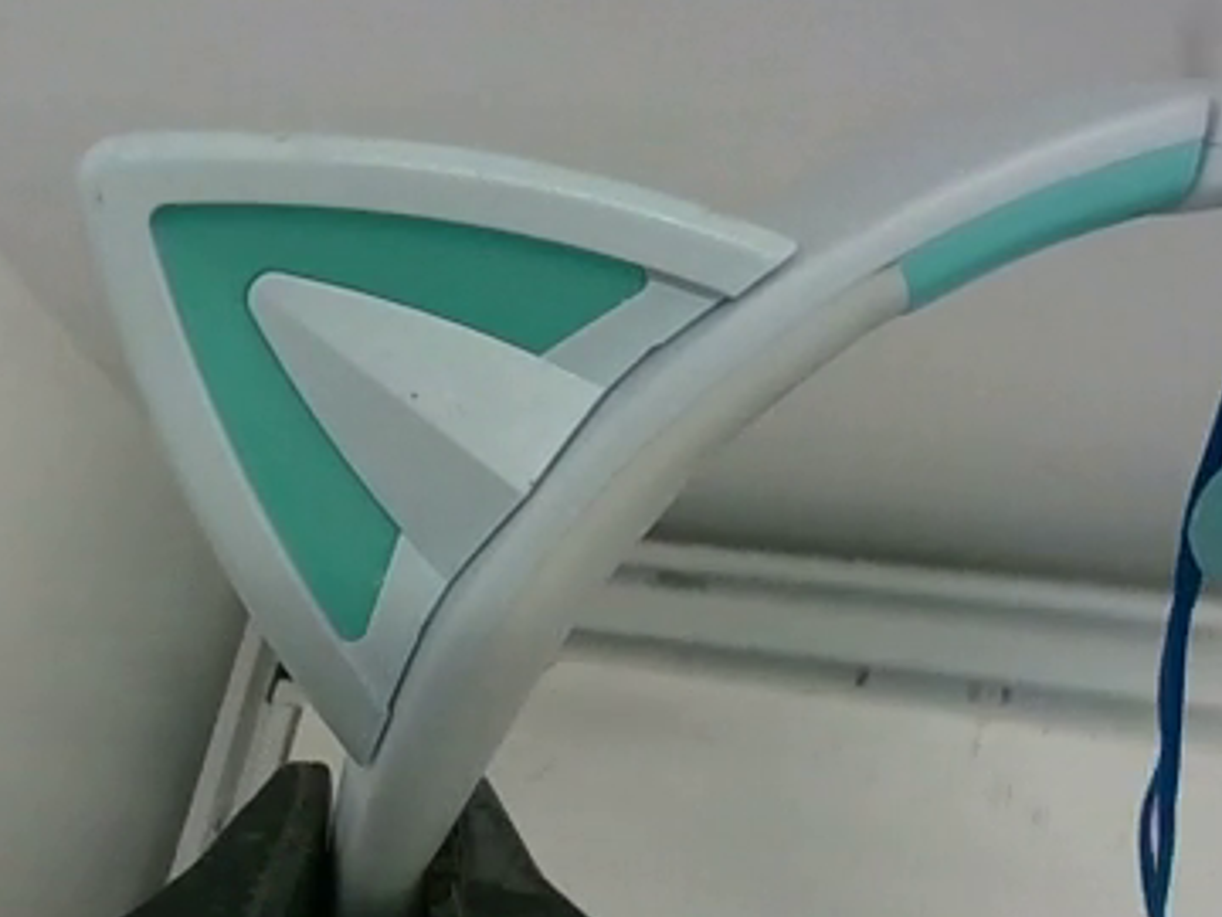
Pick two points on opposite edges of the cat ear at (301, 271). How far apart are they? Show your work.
Real span ≈ 4.0 cm
Edges: (142, 137), (542, 474)
Apparent span = √((542 - 142)² + (474 - 137)²) = 523 px
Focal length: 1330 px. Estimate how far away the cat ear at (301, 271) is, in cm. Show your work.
Distance from the camera = focal length · real span / apparent span = 1330 · 4.0 / 523 = 10.2 cm
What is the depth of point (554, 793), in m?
0.482
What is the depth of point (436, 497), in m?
0.106
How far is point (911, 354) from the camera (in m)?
0.408
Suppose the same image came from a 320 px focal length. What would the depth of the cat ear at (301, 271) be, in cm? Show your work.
Distance from the camera = focal length · real span / apparent span = 320 · 4.0 / 523 = 2.4 cm
